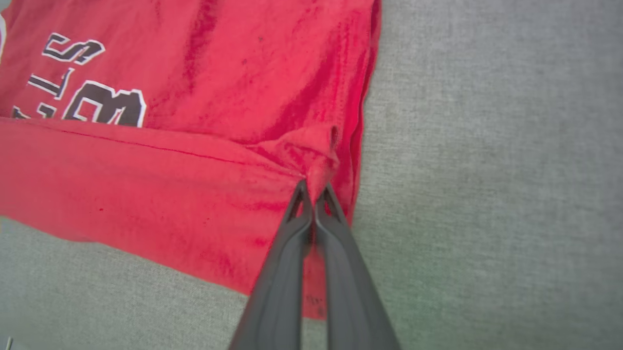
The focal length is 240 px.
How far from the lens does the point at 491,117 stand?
0.392 feet

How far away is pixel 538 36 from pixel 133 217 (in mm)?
256

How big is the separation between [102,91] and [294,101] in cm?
14.9

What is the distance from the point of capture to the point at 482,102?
0.122 meters

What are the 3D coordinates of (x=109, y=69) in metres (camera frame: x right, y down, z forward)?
(-0.152, -0.076, 0.174)

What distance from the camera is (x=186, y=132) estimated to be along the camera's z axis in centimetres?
14.3

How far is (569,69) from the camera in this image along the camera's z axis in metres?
0.119

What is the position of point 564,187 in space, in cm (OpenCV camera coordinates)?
(11.9, 0.8, 10.7)

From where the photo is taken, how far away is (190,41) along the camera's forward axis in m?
0.160

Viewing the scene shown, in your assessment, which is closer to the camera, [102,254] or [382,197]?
[382,197]

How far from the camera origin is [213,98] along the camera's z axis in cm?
14.9

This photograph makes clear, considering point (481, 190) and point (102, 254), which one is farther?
point (102, 254)

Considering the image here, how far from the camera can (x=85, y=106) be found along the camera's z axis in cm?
16.9

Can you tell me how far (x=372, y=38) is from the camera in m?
0.137

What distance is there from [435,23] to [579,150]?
100 millimetres

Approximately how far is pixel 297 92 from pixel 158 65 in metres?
0.105

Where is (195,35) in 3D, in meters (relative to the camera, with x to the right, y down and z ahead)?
(-0.079, -0.093, 0.161)

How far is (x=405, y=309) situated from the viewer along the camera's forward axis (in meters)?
0.110

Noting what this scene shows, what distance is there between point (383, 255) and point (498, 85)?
107mm

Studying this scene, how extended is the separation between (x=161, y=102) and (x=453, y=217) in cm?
18.3
